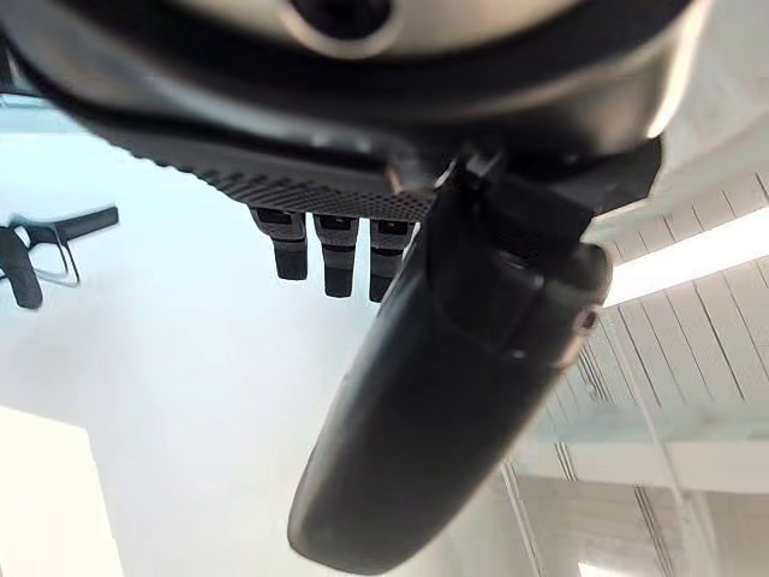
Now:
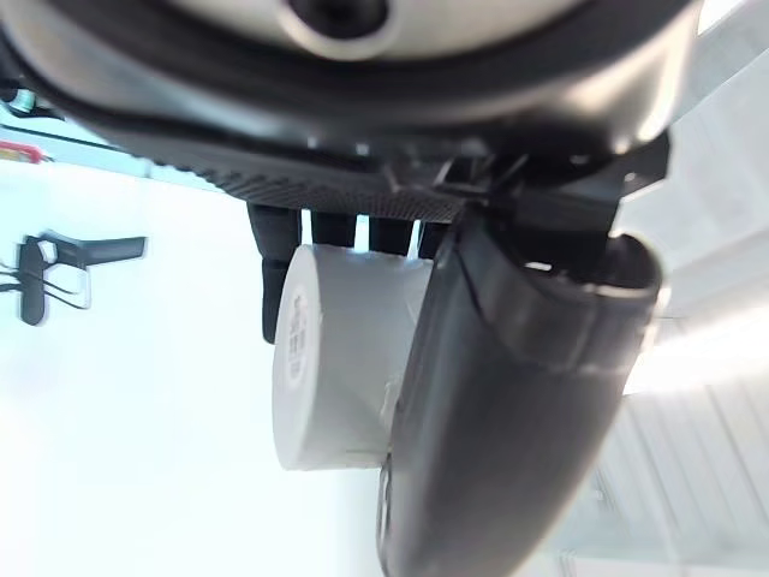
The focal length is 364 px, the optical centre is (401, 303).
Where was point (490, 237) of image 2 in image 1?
on the gripper
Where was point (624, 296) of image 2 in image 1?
on the gripper
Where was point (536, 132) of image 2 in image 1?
on the gripper
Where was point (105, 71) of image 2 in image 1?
on the gripper
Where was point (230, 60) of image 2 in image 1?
on the gripper
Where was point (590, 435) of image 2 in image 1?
on the gripper
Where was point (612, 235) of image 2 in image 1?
on the gripper
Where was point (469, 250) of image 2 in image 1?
on the gripper
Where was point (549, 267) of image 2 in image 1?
on the gripper
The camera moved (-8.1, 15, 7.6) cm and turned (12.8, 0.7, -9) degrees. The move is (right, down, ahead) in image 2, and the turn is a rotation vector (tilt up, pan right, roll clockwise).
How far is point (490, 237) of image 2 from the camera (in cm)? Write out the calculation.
Match in image 1: it moves with the camera, so can't triangulate
Depth by eye: about 5.3 cm
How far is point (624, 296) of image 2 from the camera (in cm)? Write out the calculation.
Match in image 1: it moves with the camera, so can't triangulate
Depth by eye: about 5.5 cm
